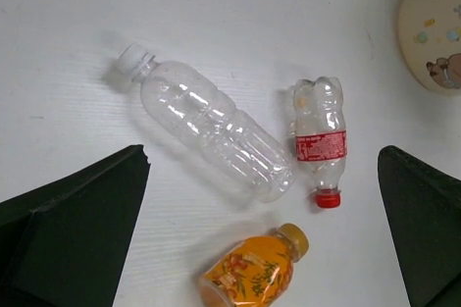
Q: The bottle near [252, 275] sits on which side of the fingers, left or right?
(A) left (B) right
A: (A)
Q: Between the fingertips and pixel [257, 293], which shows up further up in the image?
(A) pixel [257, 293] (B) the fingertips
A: (B)
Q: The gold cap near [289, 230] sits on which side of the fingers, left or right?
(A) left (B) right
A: (B)
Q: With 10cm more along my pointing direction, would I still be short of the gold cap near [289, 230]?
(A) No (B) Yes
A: (A)
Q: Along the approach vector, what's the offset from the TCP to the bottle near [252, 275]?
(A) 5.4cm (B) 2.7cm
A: (B)
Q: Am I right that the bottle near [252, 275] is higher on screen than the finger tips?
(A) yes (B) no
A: (B)
